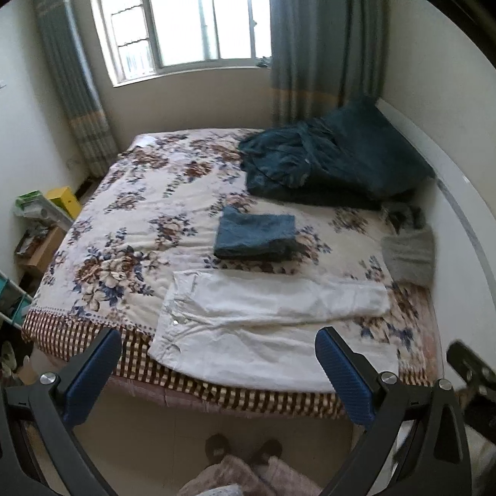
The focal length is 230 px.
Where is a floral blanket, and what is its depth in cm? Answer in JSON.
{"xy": [149, 223], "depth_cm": 105.9}
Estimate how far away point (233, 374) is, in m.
0.652
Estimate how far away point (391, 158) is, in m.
0.873
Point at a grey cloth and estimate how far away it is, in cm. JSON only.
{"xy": [87, 128], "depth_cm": 178.6}
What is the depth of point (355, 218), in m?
1.028
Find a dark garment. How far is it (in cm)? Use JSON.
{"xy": [245, 236], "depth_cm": 86.3}
